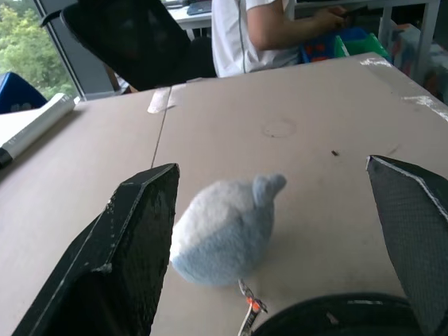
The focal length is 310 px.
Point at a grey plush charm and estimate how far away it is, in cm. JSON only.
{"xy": [223, 231], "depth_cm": 20.2}
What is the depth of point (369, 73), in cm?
52.4
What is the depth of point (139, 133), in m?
0.476
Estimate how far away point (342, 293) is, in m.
0.216
